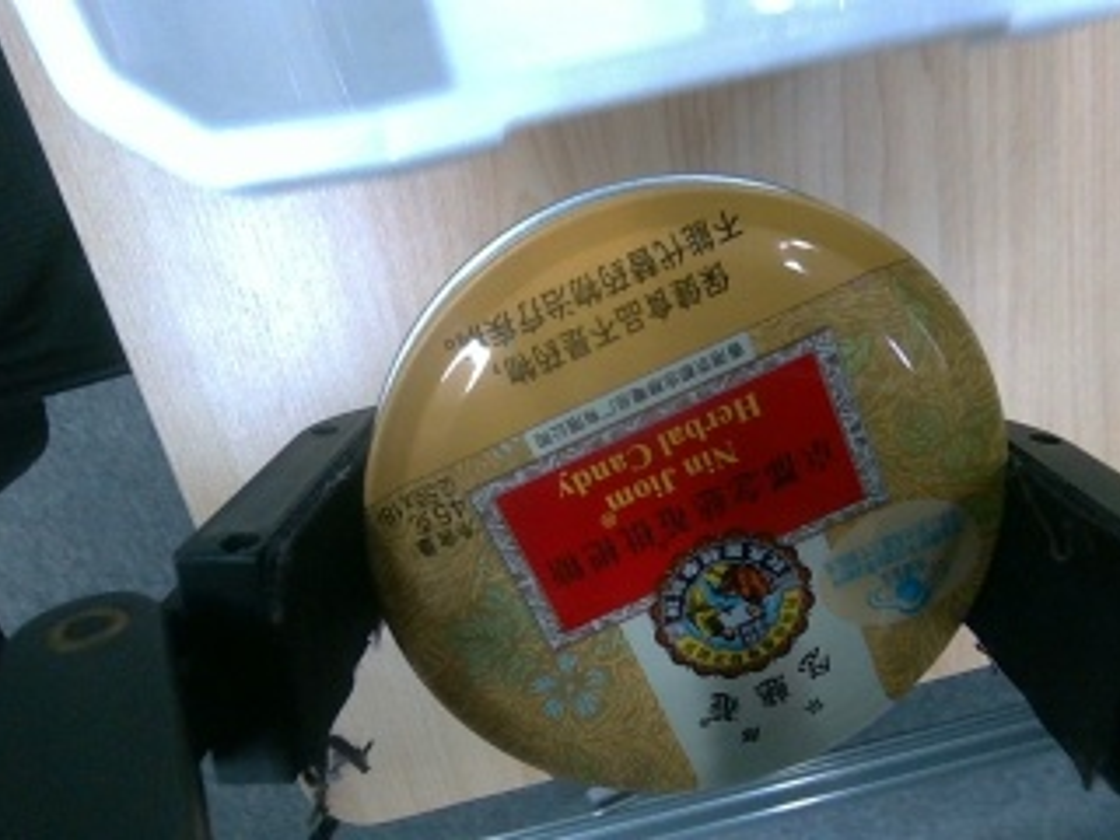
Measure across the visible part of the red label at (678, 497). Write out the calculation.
Real size ~ 3.4 cm
Endpoints: (528, 566), (837, 425)
Size in the image = sqrt((837 - 528)**2 + (566 - 425)**2) = 340 px
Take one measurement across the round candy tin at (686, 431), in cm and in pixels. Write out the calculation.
Real size ~ 6.4 cm
Endpoints: (686, 180), (686, 785)
Size in the image = 785 - 180 = 605 px
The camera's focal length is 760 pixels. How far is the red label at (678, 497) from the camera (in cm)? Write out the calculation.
Depth = focal length * real size / size in the image = 760 * 3.4 / 340 = 7.6 cm
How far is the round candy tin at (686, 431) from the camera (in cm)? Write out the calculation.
Depth = focal length * real size / size in the image = 760 * 6.4 / 605 = 8.0 cm
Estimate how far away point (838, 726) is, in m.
0.08
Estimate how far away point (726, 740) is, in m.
0.08
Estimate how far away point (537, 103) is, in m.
0.22
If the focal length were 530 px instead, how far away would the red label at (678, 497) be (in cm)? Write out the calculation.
Depth = focal length * real size / size in the image = 530 * 3.4 / 340 = 5.3 cm
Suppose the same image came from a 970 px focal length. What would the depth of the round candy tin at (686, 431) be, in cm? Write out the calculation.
Depth = focal length * real size / size in the image = 970 * 6.4 / 605 = 10.3 cm
